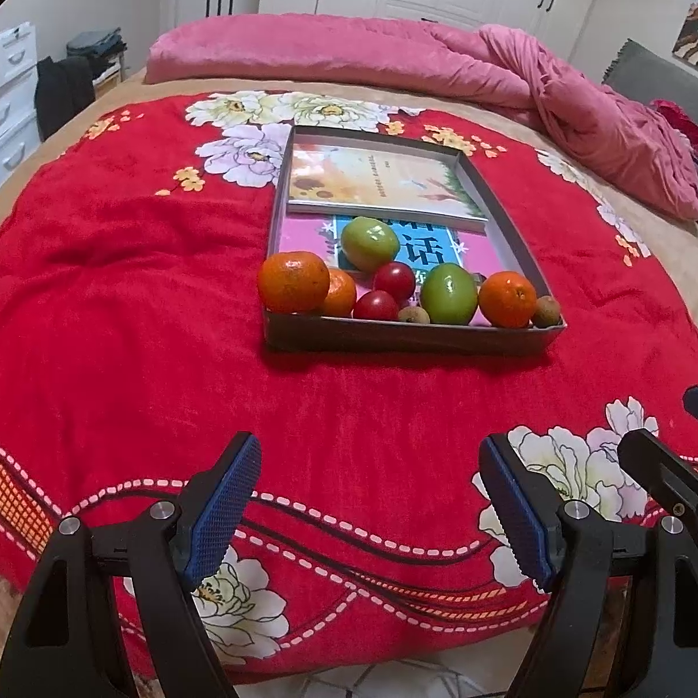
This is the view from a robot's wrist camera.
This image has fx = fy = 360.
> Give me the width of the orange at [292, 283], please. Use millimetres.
40 mm
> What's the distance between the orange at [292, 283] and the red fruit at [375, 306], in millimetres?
66 mm
